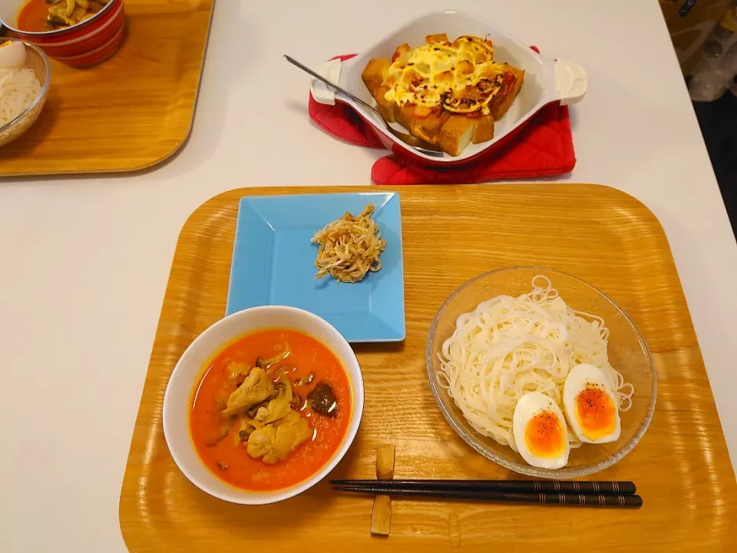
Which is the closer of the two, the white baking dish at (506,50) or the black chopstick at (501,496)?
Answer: The black chopstick is the nearer one.
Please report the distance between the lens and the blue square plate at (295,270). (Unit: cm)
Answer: 53.0 cm or so.
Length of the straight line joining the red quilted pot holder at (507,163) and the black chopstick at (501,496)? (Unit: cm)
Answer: That's roughly 30.3 cm.
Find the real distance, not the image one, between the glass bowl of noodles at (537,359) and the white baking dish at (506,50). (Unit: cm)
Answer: Close to 32.5 cm.
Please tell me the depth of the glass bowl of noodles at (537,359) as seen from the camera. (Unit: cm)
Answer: 45.5 cm, roughly.
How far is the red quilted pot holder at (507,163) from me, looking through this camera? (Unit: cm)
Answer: Somewhere near 58.0 cm.
